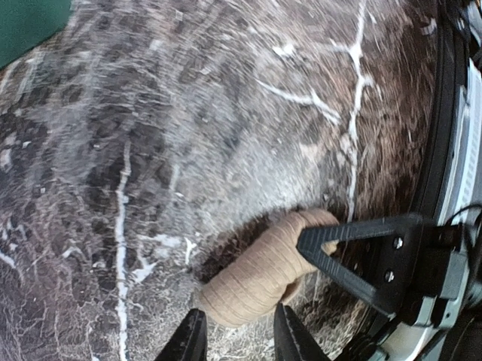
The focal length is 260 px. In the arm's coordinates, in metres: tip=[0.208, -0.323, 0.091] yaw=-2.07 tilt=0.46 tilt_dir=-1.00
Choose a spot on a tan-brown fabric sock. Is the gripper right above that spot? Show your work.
Tan-brown fabric sock: at (263, 277)
Going straight down, the gripper lands at: (217, 269)
Error right in the picture ≈ 0.025 m
Error up in the picture ≈ -0.002 m
Picture right, in the arm's axes = (cos(yaw), sin(yaw)) = (cos(-2.07), sin(-2.07)) = (-0.479, -0.878)
Picture up, in the arm's axes = (-sin(yaw), cos(yaw)) = (0.878, -0.479)
Move = error right × picture right + error up × picture up = 0.025 × (-0.479, -0.878) + (-0.002) × (0.878, -0.479) = (-0.014, -0.021) m
Target = tip + move = (0.208, -0.323) + (-0.014, -0.021) = (0.194, -0.344) m
Distance to move = √((-0.014)² + (-0.021)²) = 0.025 m
Lined up (within 0.02 m)? 0.025 ≥ 0.02, so no
